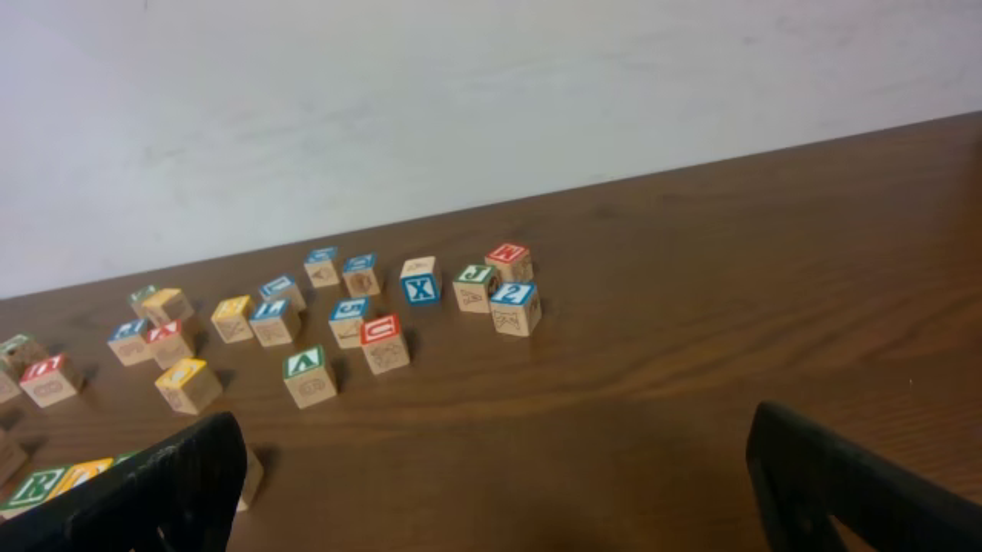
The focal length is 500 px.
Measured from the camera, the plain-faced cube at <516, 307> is 37.7 cm away.
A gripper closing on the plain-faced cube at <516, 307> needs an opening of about 3.9 cm.
